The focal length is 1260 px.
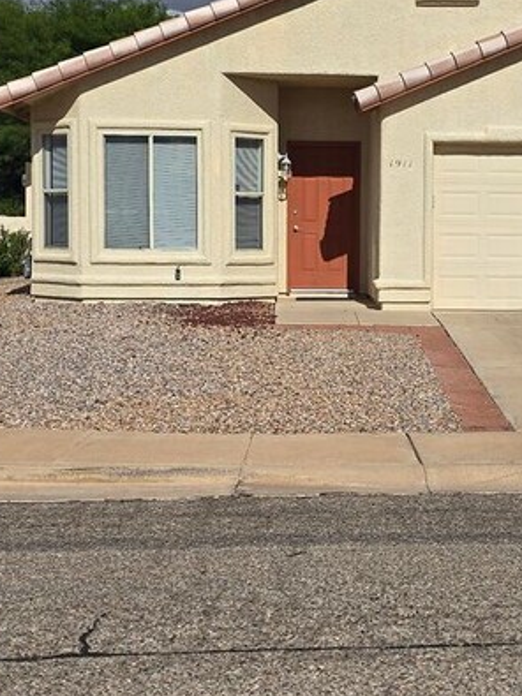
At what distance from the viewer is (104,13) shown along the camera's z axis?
38.5 m

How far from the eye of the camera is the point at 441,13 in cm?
1808

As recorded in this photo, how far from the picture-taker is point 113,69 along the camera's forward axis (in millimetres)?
17777

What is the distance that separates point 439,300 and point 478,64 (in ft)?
10.6

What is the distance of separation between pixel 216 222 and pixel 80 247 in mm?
1959

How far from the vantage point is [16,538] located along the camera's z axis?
758cm

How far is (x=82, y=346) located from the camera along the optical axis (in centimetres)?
1431

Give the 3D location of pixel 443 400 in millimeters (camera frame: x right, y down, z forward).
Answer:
(1656, 478, 11424)

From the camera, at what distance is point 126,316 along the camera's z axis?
16842mm

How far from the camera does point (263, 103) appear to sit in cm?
1845

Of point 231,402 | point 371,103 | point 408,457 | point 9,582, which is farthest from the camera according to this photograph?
point 371,103

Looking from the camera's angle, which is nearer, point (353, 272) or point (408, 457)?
point (408, 457)

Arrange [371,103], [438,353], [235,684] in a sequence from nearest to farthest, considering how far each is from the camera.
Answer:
[235,684] < [438,353] < [371,103]

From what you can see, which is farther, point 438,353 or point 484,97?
point 484,97

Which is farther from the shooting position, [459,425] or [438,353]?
[438,353]

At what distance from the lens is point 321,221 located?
63.9ft

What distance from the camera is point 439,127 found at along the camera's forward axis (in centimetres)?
1672

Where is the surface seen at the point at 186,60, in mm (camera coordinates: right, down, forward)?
(-1069, -4100, 17916)

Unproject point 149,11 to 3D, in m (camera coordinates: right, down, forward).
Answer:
(-3.42, -10.27, 38.30)

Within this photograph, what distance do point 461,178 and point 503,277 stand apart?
146cm

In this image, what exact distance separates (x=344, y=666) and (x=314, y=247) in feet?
47.9

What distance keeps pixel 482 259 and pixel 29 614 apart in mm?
11968

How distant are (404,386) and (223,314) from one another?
17.9 ft
